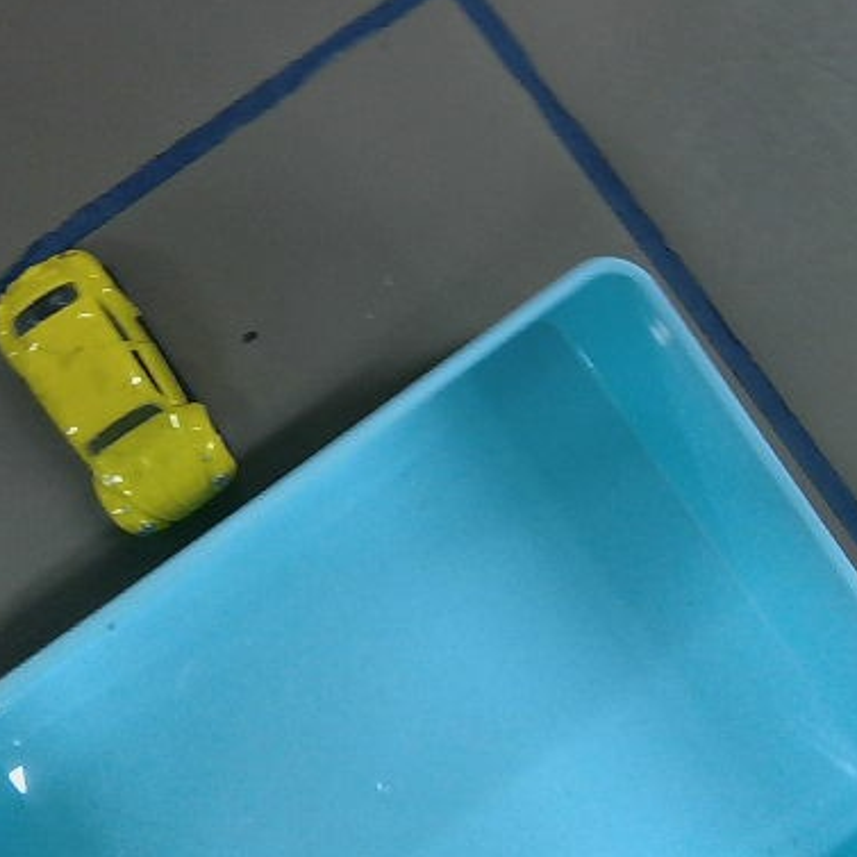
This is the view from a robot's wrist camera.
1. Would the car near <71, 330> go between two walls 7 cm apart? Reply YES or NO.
YES
